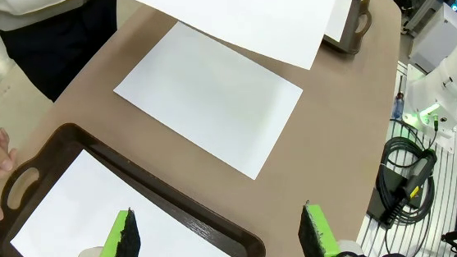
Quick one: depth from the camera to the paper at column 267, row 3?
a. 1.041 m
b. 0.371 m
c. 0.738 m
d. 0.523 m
b. 0.371 m

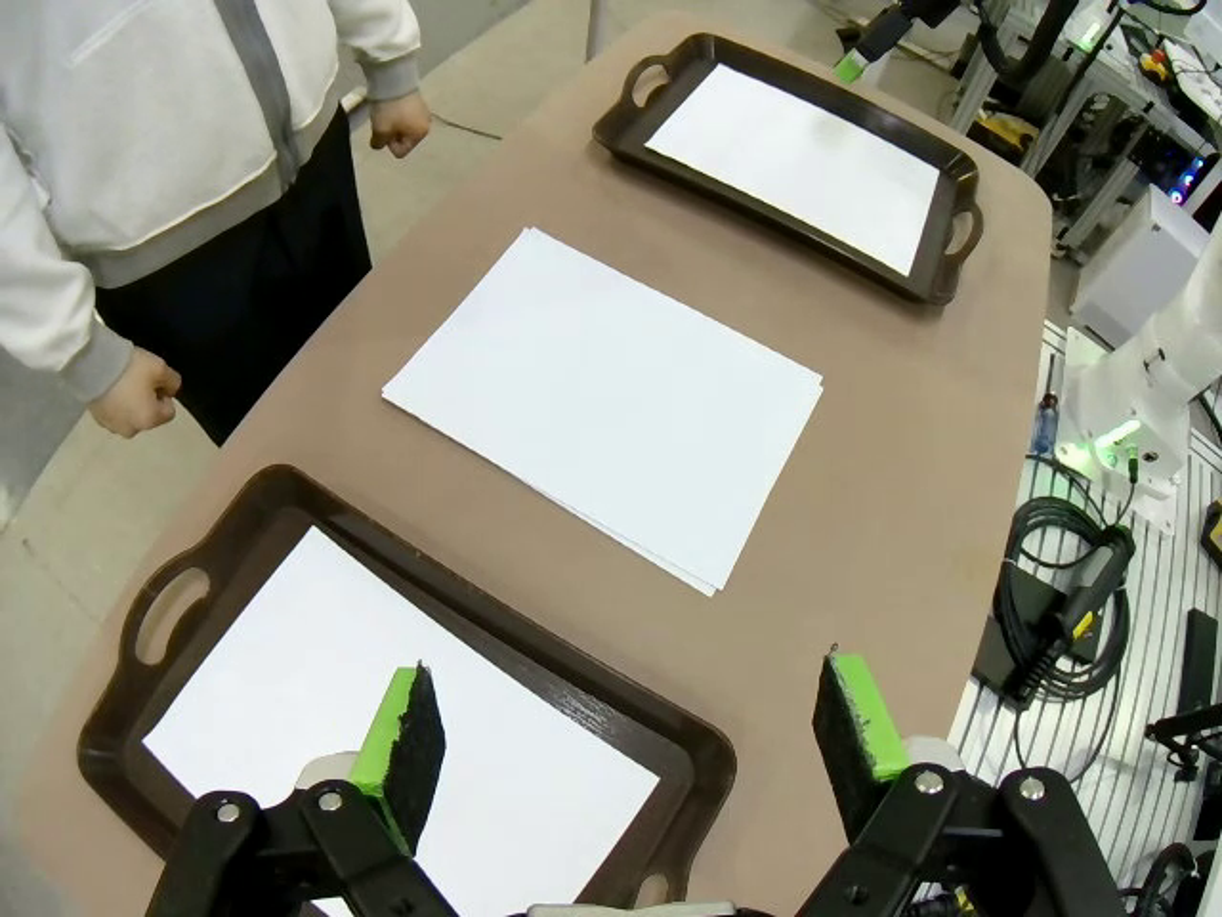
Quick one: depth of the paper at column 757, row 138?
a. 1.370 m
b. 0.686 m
b. 0.686 m

